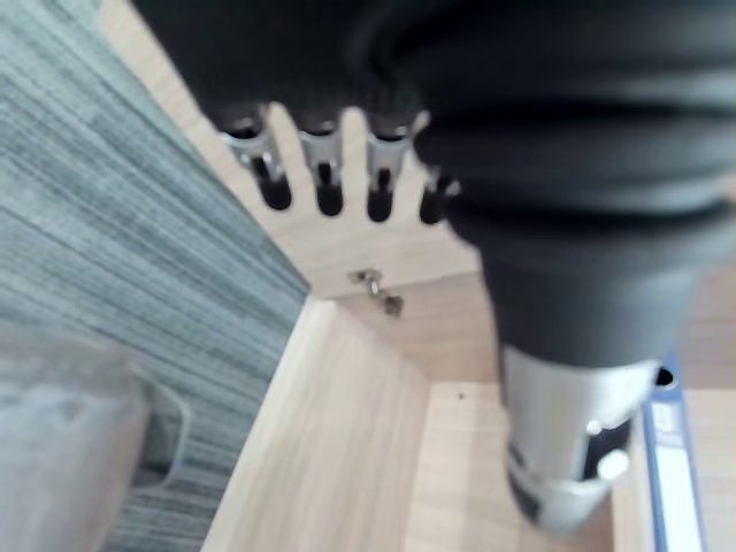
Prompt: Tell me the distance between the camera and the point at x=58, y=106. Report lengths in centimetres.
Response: 38.0 cm

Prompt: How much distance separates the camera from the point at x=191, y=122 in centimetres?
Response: 41.3 cm

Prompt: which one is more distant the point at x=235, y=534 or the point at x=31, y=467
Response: The point at x=235, y=534

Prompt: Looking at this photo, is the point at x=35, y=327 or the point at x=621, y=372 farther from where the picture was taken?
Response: The point at x=35, y=327

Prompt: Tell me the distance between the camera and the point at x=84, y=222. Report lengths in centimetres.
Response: 38.8 cm

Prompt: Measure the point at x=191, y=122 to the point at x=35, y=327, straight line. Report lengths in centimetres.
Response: 27.2 cm

